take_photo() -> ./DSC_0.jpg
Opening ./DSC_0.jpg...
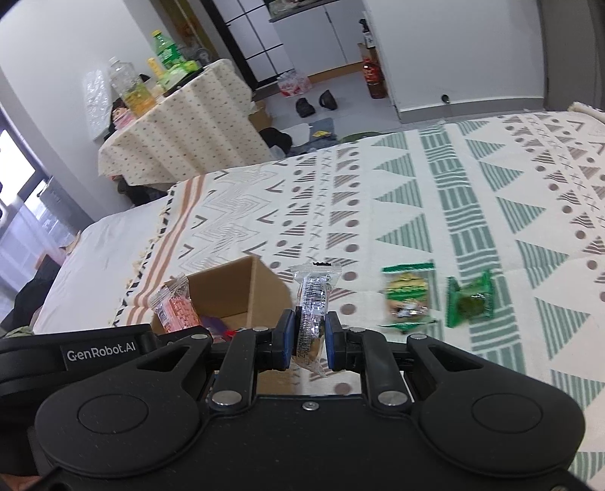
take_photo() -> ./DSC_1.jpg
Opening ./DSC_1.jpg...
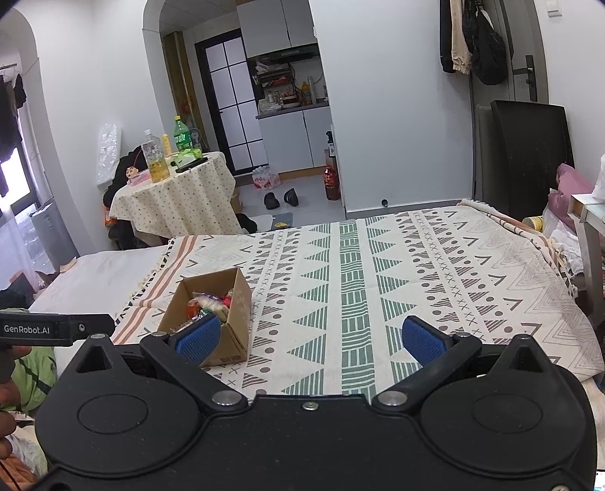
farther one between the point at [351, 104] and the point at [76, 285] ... The point at [351, 104].
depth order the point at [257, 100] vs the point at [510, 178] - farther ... The point at [257, 100].
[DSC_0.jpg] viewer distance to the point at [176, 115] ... 0.701 metres.
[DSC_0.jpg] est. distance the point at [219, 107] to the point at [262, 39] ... 2.533 metres.
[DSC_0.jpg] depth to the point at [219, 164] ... 0.842 metres.
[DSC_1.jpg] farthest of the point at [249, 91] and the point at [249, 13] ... The point at [249, 91].
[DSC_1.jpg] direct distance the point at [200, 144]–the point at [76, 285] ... 2.758 metres.
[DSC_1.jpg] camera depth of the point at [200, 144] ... 3.227 metres.
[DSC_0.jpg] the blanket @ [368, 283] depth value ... 0.342 metres.
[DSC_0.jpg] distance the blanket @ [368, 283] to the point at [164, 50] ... 1.026 metres.
